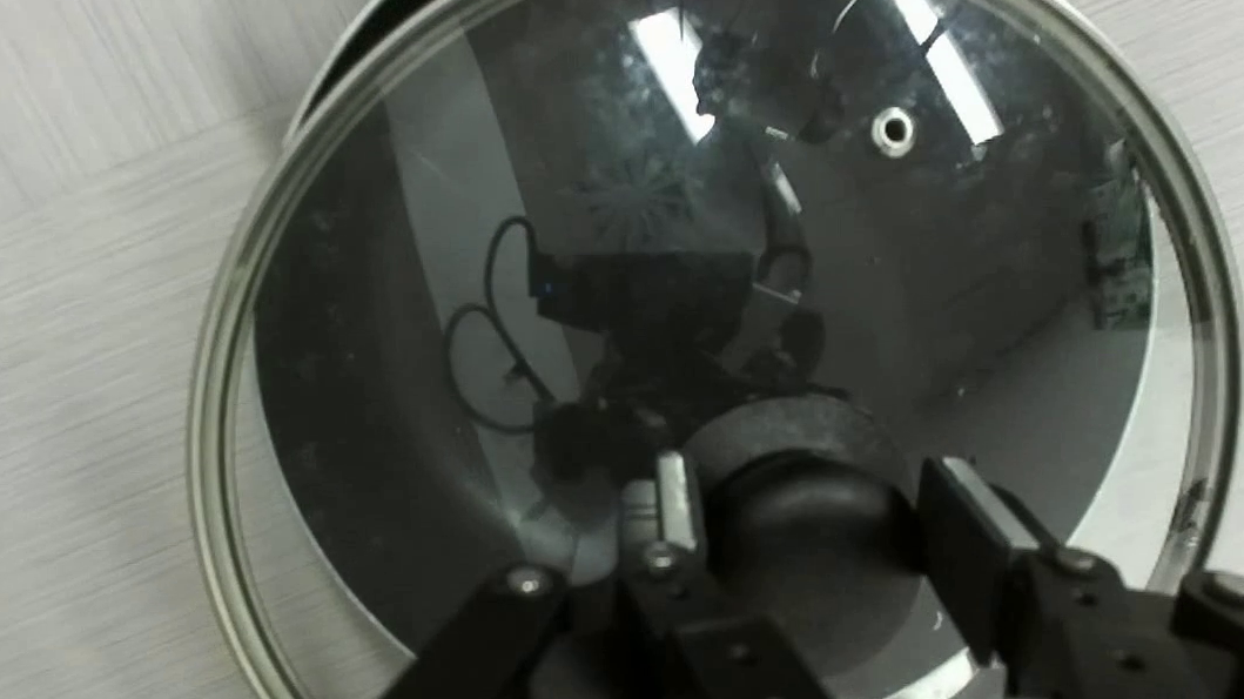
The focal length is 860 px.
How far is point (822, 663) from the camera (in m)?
0.161
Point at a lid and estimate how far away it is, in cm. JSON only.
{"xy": [654, 222], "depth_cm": 19.9}
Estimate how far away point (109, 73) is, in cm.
28.7
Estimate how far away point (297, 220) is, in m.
0.193
